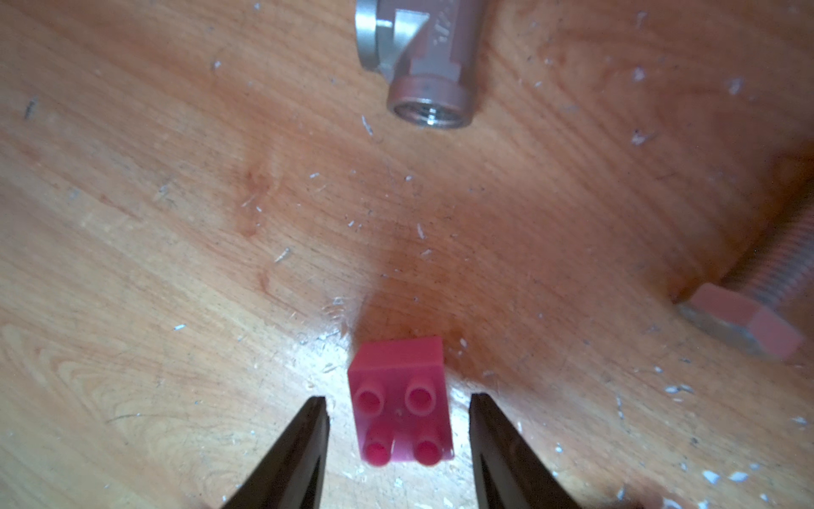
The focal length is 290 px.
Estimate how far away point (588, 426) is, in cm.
10.4
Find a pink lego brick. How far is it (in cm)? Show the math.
Location: (401, 405)
Endpoints: (353, 409), (447, 399)
Apparent span = √((447 - 353)² + (409 - 399)²) = 95 px
True span ≈ 2.9 cm
Distance = focal length × true span / apparent span = 290 × 2.9 / 95 = 8.9 cm
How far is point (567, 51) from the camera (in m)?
0.091
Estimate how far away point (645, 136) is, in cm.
9.1
